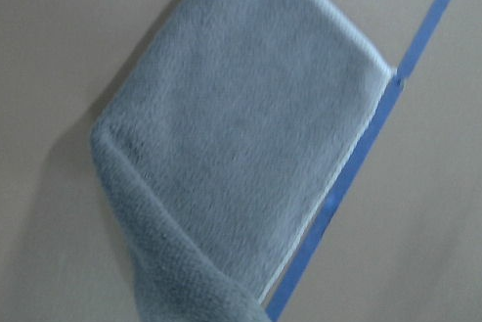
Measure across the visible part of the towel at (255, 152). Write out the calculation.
Physical span ≈ 13.1 cm
Edges: (116, 95), (332, 184)
Span in the image = √((332 − 116)² + (184 − 95)²) = 234 px
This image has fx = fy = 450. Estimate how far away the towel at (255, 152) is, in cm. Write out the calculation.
Depth = focal length × physical span ÷ span in the image = 450 × 13.1 ÷ 234 = 25.2 cm
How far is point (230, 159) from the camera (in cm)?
23.8
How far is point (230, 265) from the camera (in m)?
0.240
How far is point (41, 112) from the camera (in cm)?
21.5
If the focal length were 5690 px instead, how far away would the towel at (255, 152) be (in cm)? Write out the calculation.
Depth = focal length × physical span ÷ span in the image = 5690 × 13.1 ÷ 234 = 318.5 cm
